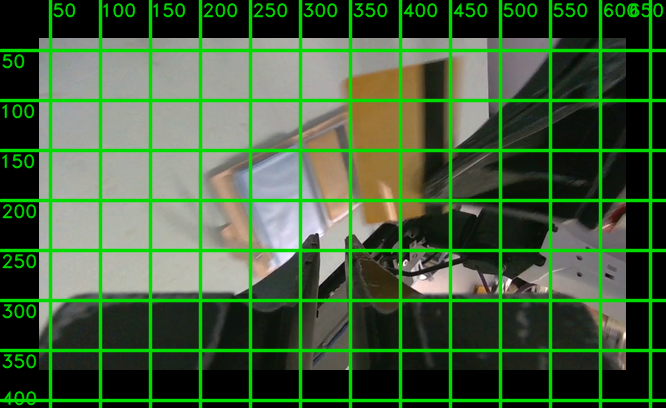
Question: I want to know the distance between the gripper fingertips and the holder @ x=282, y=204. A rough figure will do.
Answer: 13cm

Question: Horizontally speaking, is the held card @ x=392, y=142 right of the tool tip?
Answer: Yes

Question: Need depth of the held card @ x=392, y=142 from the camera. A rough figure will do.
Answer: 14cm

